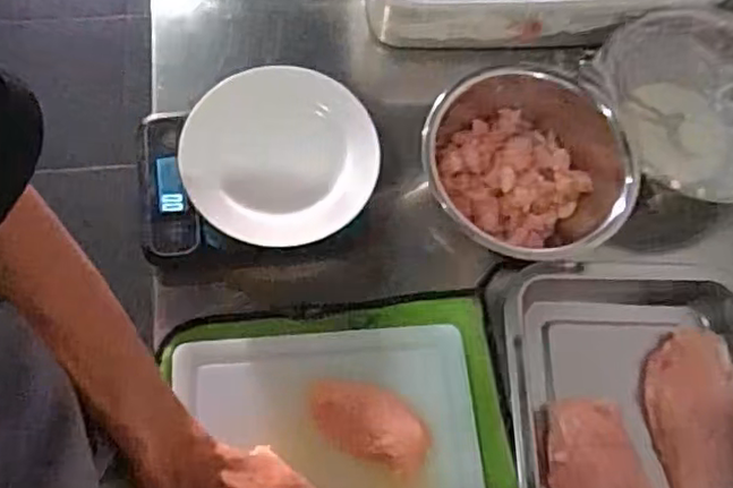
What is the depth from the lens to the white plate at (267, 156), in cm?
61.0
